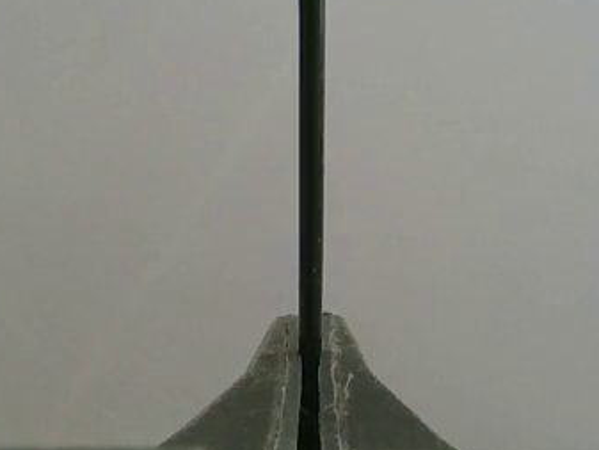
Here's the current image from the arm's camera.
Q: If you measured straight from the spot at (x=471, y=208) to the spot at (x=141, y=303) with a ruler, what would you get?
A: 12.3 inches
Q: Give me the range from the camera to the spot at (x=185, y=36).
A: 26.0 inches
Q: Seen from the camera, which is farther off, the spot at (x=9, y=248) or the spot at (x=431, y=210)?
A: the spot at (x=9, y=248)
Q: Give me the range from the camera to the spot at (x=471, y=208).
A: 22.3 inches
